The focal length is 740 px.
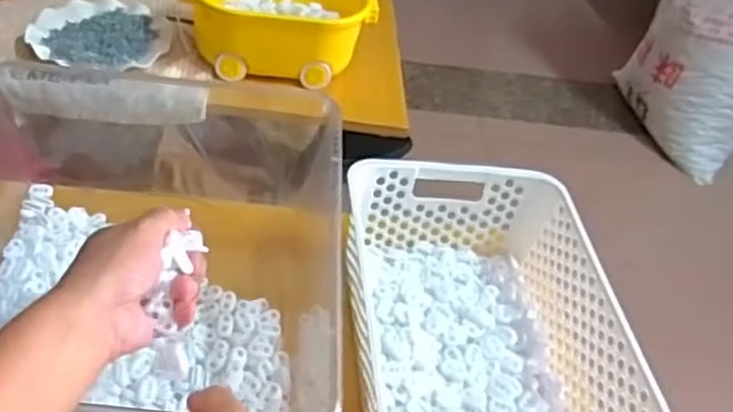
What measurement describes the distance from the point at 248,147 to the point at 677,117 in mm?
1027

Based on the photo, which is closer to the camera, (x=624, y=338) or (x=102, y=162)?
(x=624, y=338)

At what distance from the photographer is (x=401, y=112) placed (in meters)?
0.990

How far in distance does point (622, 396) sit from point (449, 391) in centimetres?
12.8

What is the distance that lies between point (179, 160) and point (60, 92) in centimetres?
22.7

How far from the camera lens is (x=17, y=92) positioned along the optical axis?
2.886ft

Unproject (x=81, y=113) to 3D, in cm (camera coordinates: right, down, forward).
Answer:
(-36.5, -11.9, 90.9)

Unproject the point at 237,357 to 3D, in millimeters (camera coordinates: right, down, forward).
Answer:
(-108, 125, 603)

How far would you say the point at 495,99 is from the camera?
2.001 meters

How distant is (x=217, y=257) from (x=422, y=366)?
221 millimetres

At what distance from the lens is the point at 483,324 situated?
0.685 meters

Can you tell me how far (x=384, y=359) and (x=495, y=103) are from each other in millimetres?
1459

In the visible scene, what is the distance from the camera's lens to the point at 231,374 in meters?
0.579

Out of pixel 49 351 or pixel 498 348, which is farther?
pixel 498 348

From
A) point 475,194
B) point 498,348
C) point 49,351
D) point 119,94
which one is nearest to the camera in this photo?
point 49,351

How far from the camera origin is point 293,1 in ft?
3.350

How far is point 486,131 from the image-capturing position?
185.2cm

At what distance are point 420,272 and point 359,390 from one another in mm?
157

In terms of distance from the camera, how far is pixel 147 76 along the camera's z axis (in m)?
0.934

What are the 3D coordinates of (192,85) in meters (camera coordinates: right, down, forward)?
(-0.222, -0.152, 0.917)

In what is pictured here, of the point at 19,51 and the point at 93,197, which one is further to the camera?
the point at 19,51

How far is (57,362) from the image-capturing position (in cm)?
38.2

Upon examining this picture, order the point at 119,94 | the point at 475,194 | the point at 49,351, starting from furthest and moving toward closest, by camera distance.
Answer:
the point at 119,94
the point at 475,194
the point at 49,351
